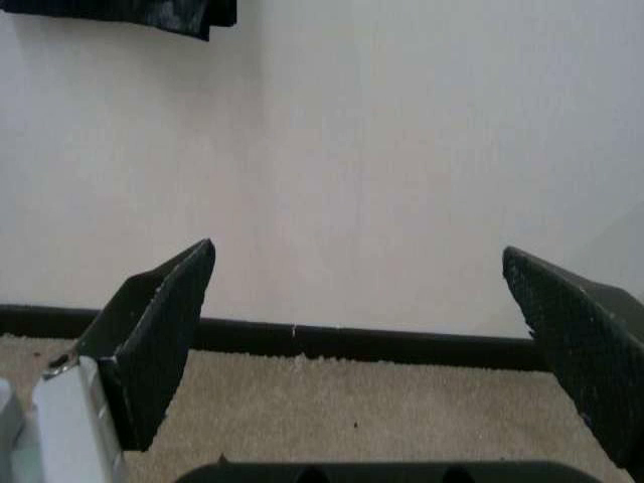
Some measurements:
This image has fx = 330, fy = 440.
Input: Determine whether point [38, 217] or point [128, 58] is closer to the camera. Reply in plain English.
Output: Point [128, 58] sits closer.
Input: Find the depth of point [85, 204]. Measure in centimetres. Roughly is fine. Reply in plain English.
Output: 50cm from the camera.
Input: What distance is point [369, 123] from the camera at (centimetres)? Roughly is fine. Reply in plain English.
Output: About 45cm from the camera.
Input: How far does the camera sit from point [197, 21] (centimetres)? Roughly is fine. Reply in plain English.
Output: Roughly 33cm.
Input: please estimate depth for point [395, 228]
Measure in centimetres. Roughly is fine. Reply in plain English.
Output: Roughly 51cm from the viewpoint.
Input: Measure the straight-line distance from point [128, 58] to point [369, 123]. Measure in centimetres. Roughly is fine. Reply in plain English.
Output: roughly 33cm
Input: How far off is point [395, 228] from point [85, 204] (centimetres)? Roughly is fine. Reply in plain English.
Output: They're about 48cm apart.
